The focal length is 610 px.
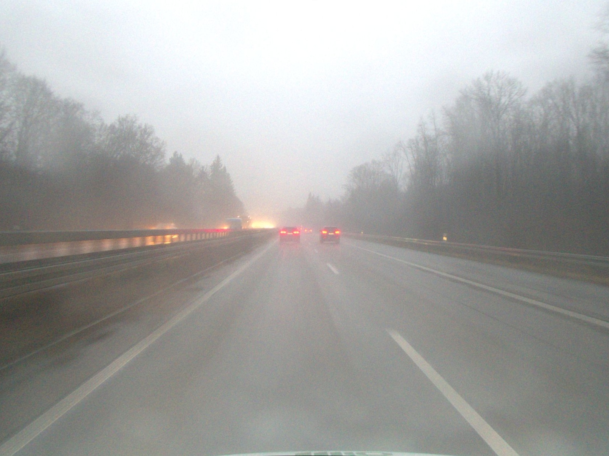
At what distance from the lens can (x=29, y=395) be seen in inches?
222

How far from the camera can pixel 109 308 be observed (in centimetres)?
990

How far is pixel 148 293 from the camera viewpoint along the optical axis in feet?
39.9

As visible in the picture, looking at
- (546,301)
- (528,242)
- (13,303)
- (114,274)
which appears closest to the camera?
(13,303)

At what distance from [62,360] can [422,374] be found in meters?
4.13

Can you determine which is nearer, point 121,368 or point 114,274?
point 121,368

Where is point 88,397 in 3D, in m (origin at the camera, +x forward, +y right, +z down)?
(5.41, -1.89, 1.42)

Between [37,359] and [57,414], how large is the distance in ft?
6.82

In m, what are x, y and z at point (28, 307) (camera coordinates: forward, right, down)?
(10.12, -4.51, 1.24)

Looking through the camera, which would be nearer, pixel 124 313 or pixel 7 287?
pixel 7 287

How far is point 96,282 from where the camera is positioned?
13146 millimetres

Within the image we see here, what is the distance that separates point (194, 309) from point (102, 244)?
2969 mm

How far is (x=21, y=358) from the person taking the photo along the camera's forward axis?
21.6 feet

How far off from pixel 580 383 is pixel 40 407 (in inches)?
200

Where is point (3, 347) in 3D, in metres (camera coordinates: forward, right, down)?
(6.62, -3.22, 1.22)

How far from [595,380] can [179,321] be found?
6214mm

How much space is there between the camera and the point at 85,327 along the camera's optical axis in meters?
8.49

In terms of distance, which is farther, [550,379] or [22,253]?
[22,253]

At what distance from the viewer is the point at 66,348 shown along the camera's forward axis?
24.3ft

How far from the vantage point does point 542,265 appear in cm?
2447

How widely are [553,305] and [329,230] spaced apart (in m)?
47.1

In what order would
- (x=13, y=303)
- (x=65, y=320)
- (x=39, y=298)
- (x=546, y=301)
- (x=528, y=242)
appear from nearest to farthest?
(x=65, y=320)
(x=13, y=303)
(x=39, y=298)
(x=546, y=301)
(x=528, y=242)

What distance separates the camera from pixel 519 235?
40.3m
